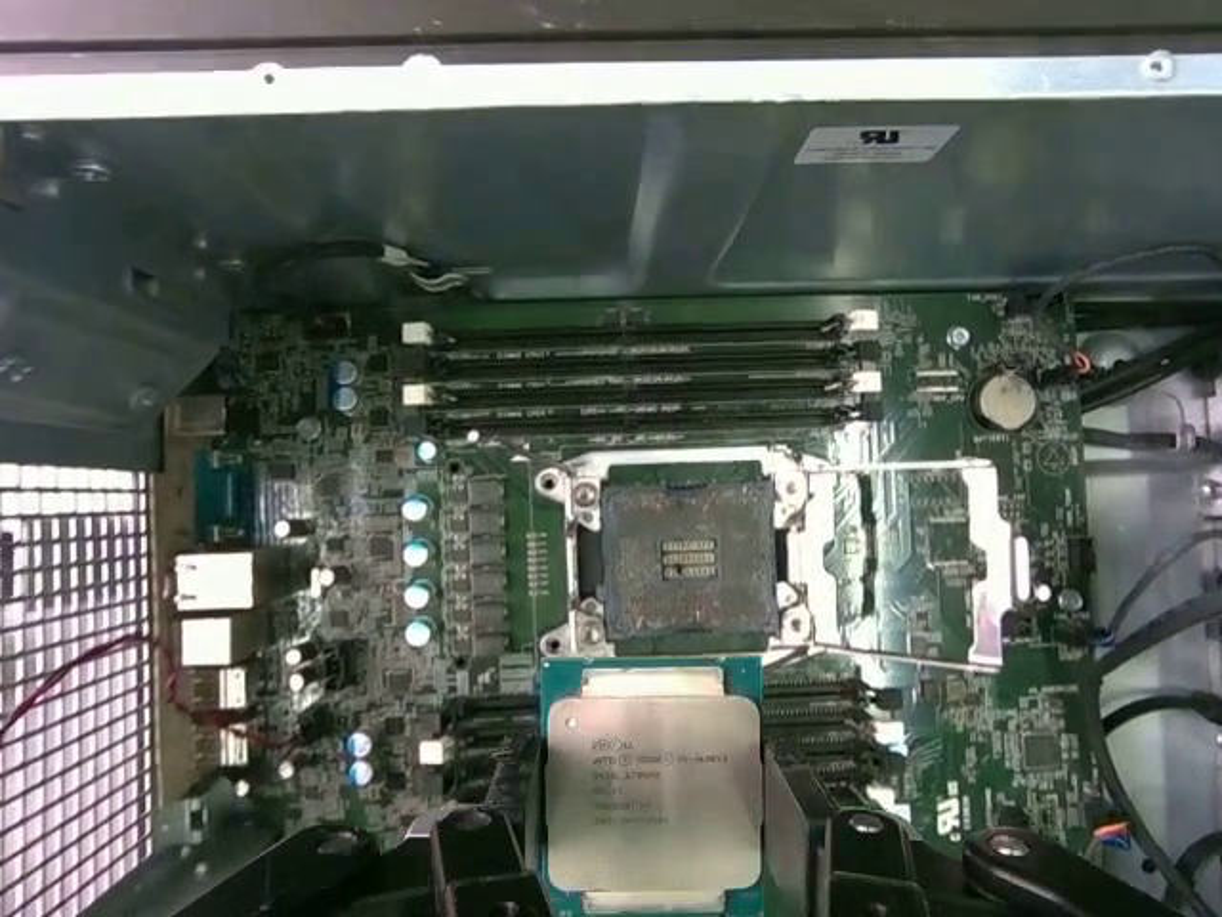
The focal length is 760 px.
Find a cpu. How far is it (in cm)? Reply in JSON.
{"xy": [650, 767], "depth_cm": 15.0}
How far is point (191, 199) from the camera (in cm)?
15.9
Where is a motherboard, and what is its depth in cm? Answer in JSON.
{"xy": [1032, 726], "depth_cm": 26.3}
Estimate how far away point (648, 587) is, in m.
0.258
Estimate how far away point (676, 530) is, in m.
0.259
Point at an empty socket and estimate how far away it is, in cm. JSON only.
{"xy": [686, 554], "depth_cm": 25.9}
